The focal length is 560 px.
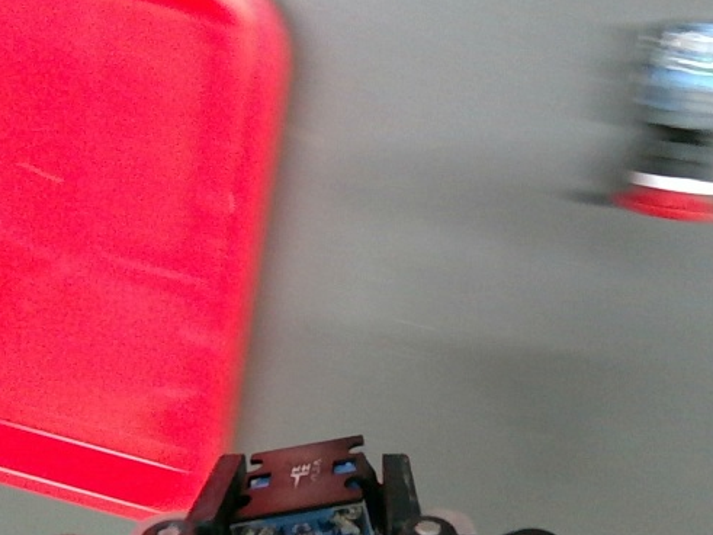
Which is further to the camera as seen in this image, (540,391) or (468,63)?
(540,391)

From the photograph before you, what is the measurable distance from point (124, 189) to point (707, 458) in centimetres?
36.0

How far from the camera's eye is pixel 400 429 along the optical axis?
13.31 inches

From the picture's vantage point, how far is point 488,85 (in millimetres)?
261

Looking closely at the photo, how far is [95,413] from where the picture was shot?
35.9 cm

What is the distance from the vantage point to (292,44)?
26.3 cm

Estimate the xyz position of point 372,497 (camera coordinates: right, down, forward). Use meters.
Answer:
(0.004, 0.057, 0.137)

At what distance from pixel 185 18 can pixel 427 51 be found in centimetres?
11.2

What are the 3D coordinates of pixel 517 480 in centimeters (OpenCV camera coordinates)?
(10.0, 13.2, 34.2)

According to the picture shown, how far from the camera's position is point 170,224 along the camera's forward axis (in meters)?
0.30

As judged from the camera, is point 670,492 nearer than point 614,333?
No

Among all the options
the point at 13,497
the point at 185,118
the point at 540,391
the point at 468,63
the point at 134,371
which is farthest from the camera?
the point at 13,497

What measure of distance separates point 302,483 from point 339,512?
0.040 ft

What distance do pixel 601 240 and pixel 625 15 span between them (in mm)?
101

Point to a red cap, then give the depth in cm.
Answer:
[674, 204], 26.4 cm

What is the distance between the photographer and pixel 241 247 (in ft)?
0.99

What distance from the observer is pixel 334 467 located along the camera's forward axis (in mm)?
145

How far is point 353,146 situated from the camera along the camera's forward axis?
0.911 feet
